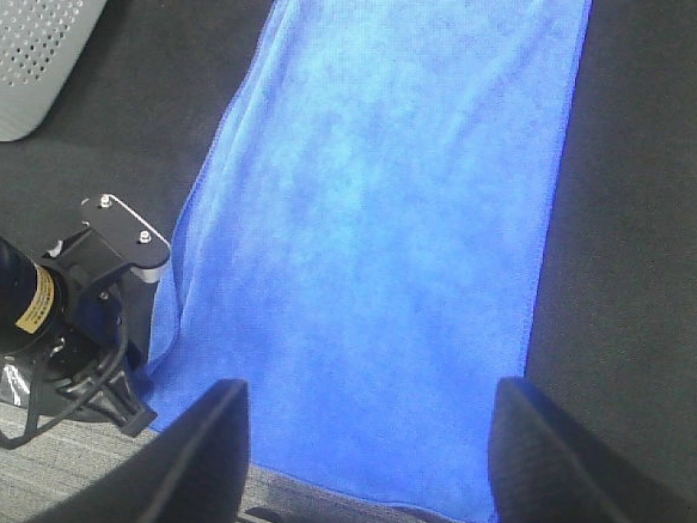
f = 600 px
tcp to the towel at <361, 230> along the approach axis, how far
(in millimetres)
around 367 millimetres
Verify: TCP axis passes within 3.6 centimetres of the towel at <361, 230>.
no
